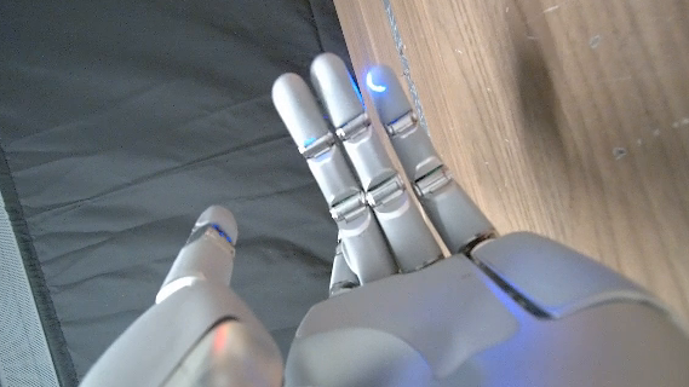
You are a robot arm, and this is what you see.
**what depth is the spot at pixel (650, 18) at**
0.097 metres

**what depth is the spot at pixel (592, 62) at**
0.119 metres

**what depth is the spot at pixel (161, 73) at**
0.598 metres

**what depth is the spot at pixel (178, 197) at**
0.594 metres

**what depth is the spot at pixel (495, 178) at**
0.212 metres

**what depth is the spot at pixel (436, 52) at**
0.248 metres

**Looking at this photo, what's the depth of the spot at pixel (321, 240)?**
0.599 metres

